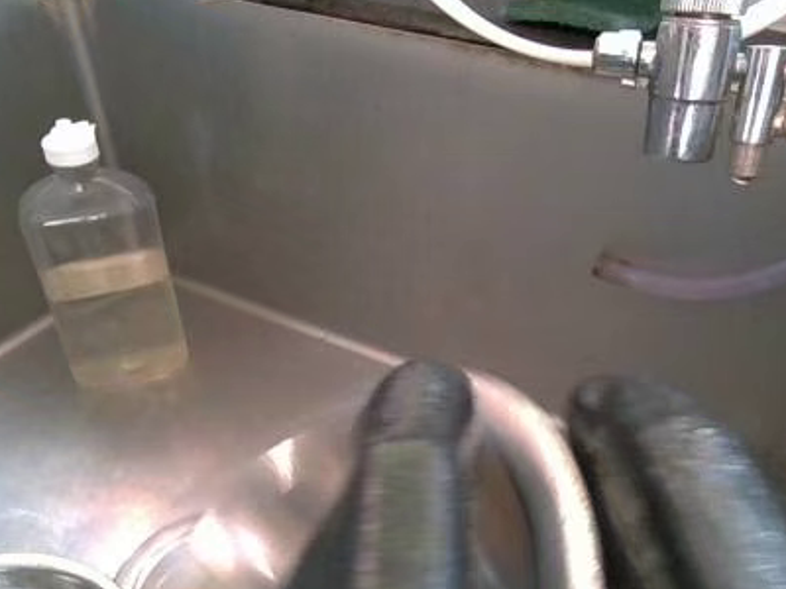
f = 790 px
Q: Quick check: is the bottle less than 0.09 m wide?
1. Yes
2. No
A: 1
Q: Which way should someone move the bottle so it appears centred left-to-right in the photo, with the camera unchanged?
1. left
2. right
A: 2
